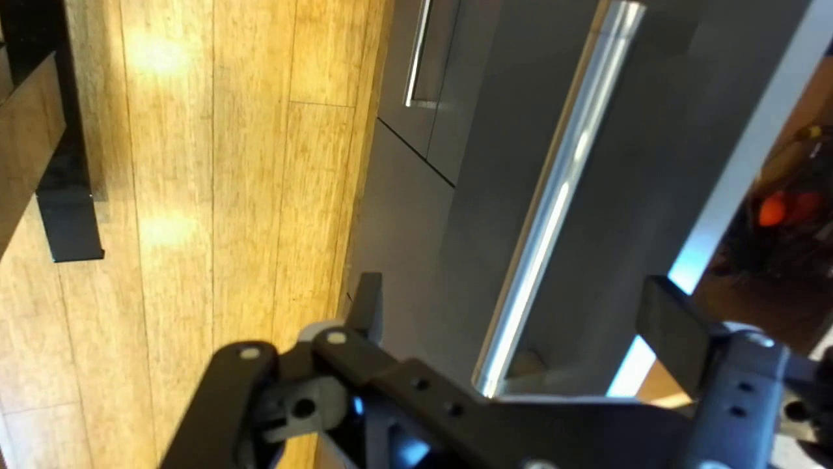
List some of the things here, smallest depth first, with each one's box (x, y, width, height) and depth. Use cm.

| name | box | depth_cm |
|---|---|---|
| orange object | [758, 191, 29, 36] | 36.5 |
| black metal furniture leg | [0, 0, 104, 263] | 62.8 |
| dark gray cabinet | [378, 0, 79, 157] | 68.9 |
| silver metal handle | [403, 0, 33, 108] | 72.9 |
| dark gray cabinet | [348, 121, 105, 236] | 84.5 |

